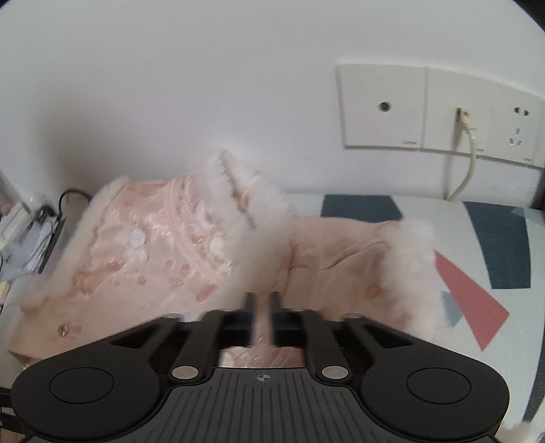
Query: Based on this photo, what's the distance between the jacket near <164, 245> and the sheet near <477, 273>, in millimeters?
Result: About 327 mm.
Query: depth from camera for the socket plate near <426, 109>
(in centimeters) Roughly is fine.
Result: About 19 cm.
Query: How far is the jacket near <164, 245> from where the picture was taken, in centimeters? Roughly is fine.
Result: About 26 cm.
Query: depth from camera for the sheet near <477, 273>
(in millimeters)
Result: About 177 mm.
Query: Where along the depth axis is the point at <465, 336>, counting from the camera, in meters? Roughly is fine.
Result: About 0.15 m.
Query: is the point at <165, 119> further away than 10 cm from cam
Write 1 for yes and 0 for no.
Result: 1
